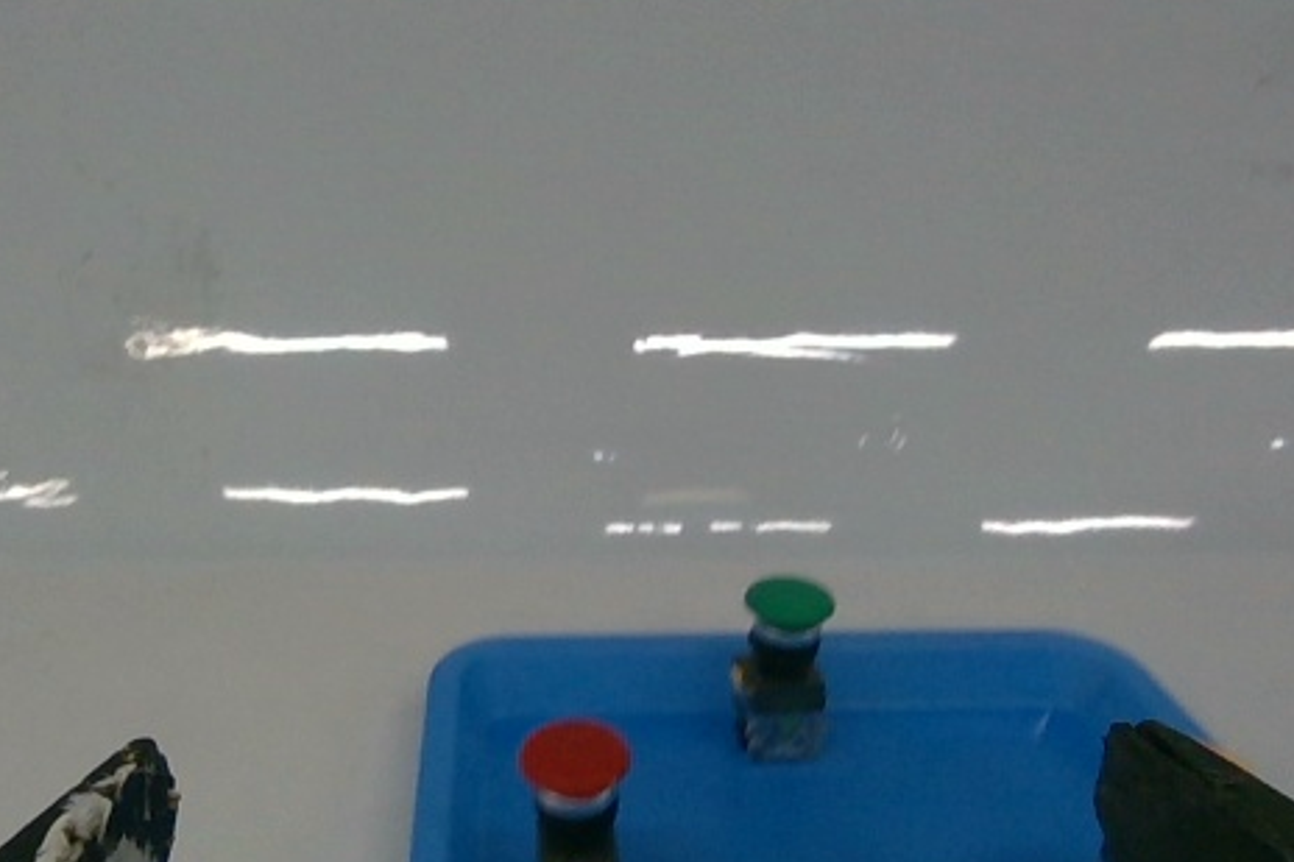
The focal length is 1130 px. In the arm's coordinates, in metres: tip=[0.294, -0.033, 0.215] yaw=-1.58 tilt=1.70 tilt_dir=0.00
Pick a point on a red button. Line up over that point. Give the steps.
Red button: pixel (575, 757)
Spot straight below the gripper: below the image
Gap right in the image ≈ 0.005 m
Gap up in the image ≈ 0.230 m
Image right, in the arm's axes = (cos(yaw), sin(yaw)) = (cos(-1.58), sin(-1.58)) = (-0.009, -1.000)
Image up, in the arm's axes = (-sin(yaw), cos(yaw)) = (1.000, -0.009)
Move = gap right × image right + gap up × image up = 0.005 × (-0.009, -1.000) + 0.230 × (1.000, -0.009) = (0.230, -0.007) m
Goal = tip + move = (0.294, -0.033) + (0.230, -0.007) = (0.524, -0.040) m
Distance to move = √(0.230² + (-0.007)²) = 0.230 m
Lined up before the move (within 0.02 m)? 0.230 ≥ 0.02, so no
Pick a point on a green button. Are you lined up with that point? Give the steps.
Green button: pixel (787, 603)
Spot straight below the gripper: below the image
Gap right in the image ≈ 0.097 m
Gap up in the image ≈ 0.336 m
Image right, in the arm's axes = (cos(yaw), sin(yaw)) = (cos(-1.58), sin(-1.58)) = (-0.009, -1.000)
Image up, in the arm's axes = (-sin(yaw), cos(yaw)) = (1.000, -0.009)
Move = gap right × image right + gap up × image up = 0.097 × (-0.009, -1.000) + 0.336 × (1.000, -0.009) = (0.335, -0.100) m
Goal = tip + move = (0.294, -0.033) + (0.335, -0.100) = (0.629, -0.133) m
Distance to move = √(0.335² + (-0.100)²) = 0.350 m
Lined up (within 0.02 m)? 0.350 ≥ 0.02, so no
